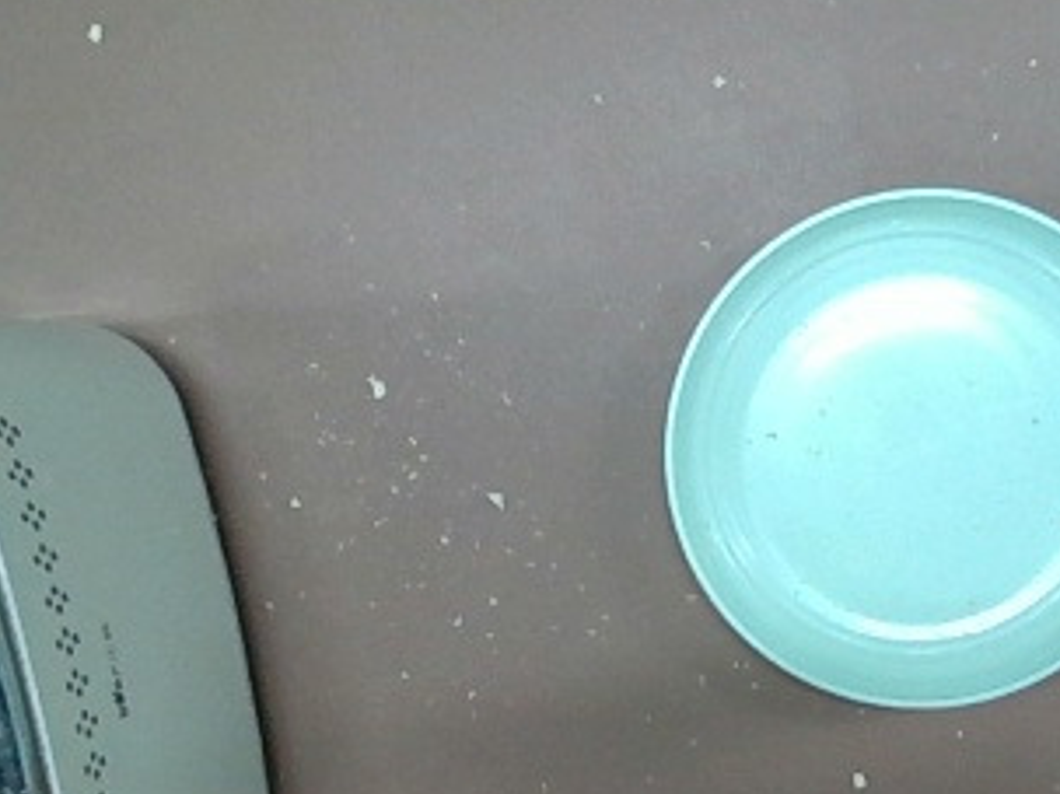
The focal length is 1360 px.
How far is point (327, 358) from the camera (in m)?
0.550
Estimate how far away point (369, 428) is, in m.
0.553
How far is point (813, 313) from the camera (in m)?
0.533
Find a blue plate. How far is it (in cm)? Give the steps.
Pixel: (925, 428)
Edge pixels: (925, 190), (925, 704)
Span in the image = 704 - 190 = 514 px
True span: about 20.0 cm
Depth = focal length * true span / span in the image = 1360 * 20.0 / 514 = 52.9 cm
